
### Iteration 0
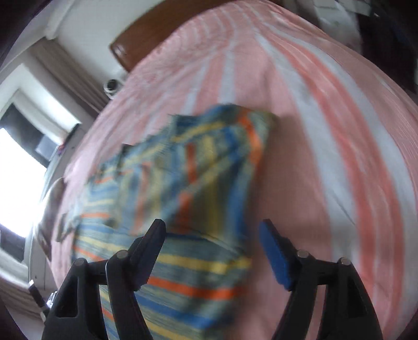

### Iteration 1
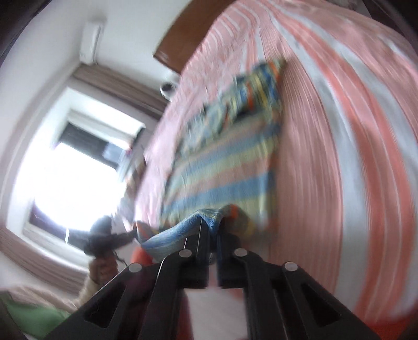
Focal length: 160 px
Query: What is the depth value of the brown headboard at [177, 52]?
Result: 148.4 cm
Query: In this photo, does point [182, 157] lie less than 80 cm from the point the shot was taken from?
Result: yes
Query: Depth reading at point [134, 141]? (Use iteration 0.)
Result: 30.6 cm
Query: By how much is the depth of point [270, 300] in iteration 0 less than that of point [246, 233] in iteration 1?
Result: 10.7 cm
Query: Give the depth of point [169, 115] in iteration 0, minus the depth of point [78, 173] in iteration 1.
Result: -195.0 cm
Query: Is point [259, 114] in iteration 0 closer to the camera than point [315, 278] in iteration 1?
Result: no
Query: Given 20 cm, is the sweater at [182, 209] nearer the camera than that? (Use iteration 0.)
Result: yes
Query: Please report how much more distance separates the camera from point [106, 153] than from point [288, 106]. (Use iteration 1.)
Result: 239.0 cm
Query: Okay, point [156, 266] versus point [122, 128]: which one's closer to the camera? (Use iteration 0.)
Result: point [156, 266]
